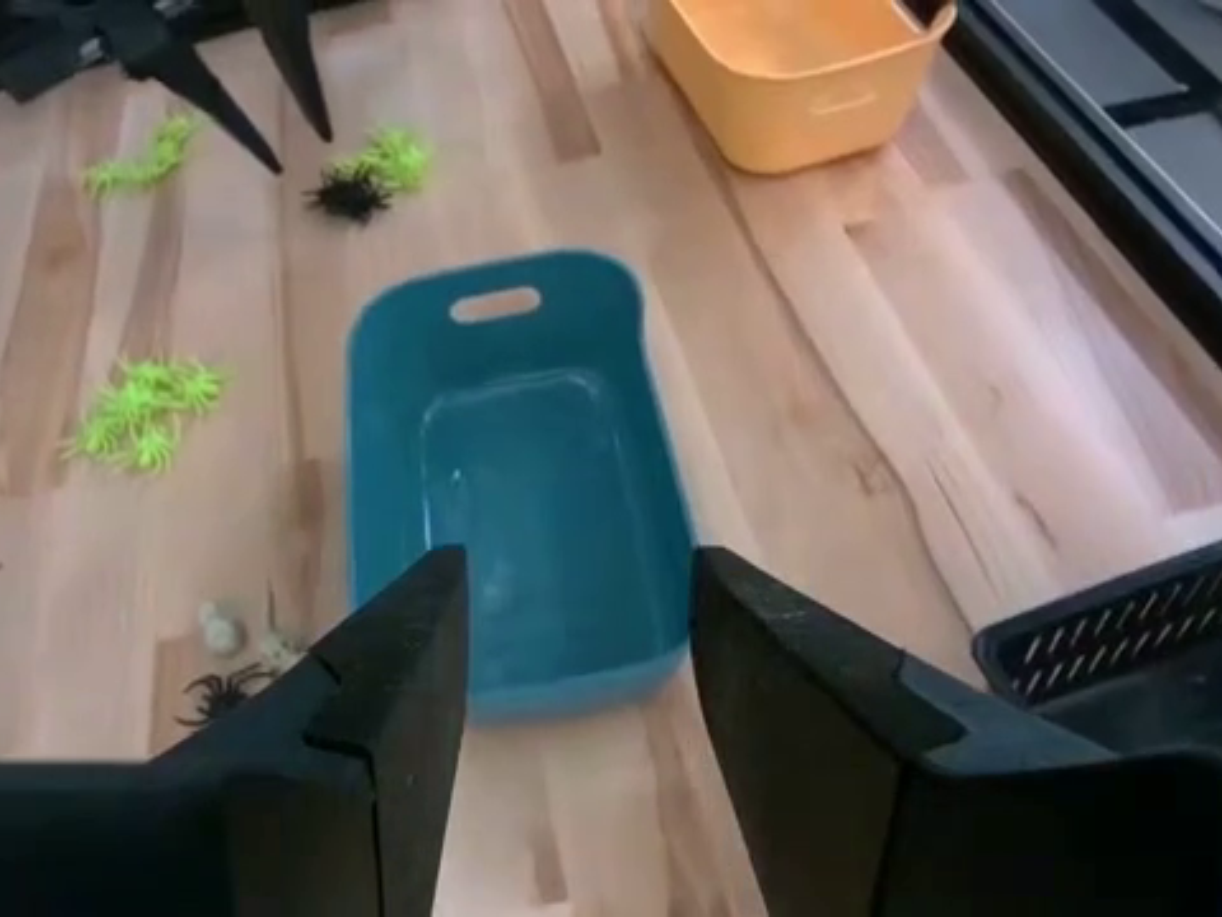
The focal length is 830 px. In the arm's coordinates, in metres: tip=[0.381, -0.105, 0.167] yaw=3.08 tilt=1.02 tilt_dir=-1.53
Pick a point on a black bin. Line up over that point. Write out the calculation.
Black bin: pixel (1182, 658)
Where the gripper would land: (639, 857)
Offset right in the image ≈ 0.164 m
Offset up in the image ≈ 0.048 m
Image right, in the arm's axes = (cos(yaw), sin(yaw)) = (cos(3.08), sin(3.08)) = (-0.998, 0.062)
Image up, in the arm's axes = (-sin(yaw), cos(yaw)) = (-0.062, -0.998)
Move = offset right * image right + offset up * image up = 0.164 * (-0.998, 0.062) + 0.048 * (-0.062, -0.998) = (-0.167, -0.038) m
New position = tip + move = (0.381, -0.105) + (-0.167, -0.038) = (0.214, -0.143) m
Length of the move = sqrt((-0.167)^2 + (-0.038)^2) = 0.171 m
Lined up already (within 0.02 m)? 0.171 >= 0.02, so no
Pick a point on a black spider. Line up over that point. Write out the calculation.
Black spider: pixel (222, 686)
Where the gripper would land: (639, 857)
Offset right in the image ≈ -0.139 m
Offset up in the image ≈ 0.057 m
Image right, in the arm's axes = (cos(yaw), sin(yaw)) = (cos(3.08), sin(3.08)) = (-0.998, 0.062)
Image up, in the arm's axes = (-sin(yaw), cos(yaw)) = (-0.062, -0.998)
Move = offset right * image right + offset up * image up = -0.139 * (-0.998, 0.062) + 0.057 * (-0.062, -0.998) = (0.135, -0.066) m
New position = tip + move = (0.381, -0.105) + (0.135, -0.066) = (0.516, -0.171) m
Length of the move = sqrt(0.135^2 + (-0.066)^2) = 0.150 m
Lined up already (within 0.02 m)? 0.150 >= 0.02, so no
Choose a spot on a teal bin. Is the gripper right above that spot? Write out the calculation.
Teal bin: pixel (510, 454)
Where the gripper would land: (639, 857)
Offset right in the image ≈ -0.038 m
Offset up in the image ≈ 0.140 m
Image right, in the arm's axes = (cos(yaw), sin(yaw)) = (cos(3.08), sin(3.08)) = (-0.998, 0.062)
Image up, in the arm's axes = (-sin(yaw), cos(yaw)) = (-0.062, -0.998)
Move = offset right * image right + offset up * image up = -0.038 * (-0.998, 0.062) + 0.140 * (-0.062, -0.998) = (0.029, -0.142) m
New position = tip + move = (0.381, -0.105) + (0.029, -0.142) = (0.410, -0.247) m
Length of the move = sqrt(0.029^2 + (-0.142)^2) = 0.145 m
Lined up (within 0.02 m)? 0.145 >= 0.02, so no
